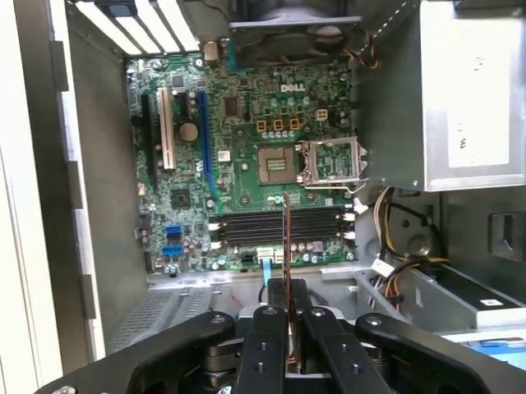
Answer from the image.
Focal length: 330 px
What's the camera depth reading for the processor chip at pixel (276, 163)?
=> 36.5 cm
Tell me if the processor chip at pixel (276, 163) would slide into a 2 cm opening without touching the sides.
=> Nope
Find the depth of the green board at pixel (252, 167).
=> 36.6 cm
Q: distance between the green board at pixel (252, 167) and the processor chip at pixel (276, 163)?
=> 2.7 cm
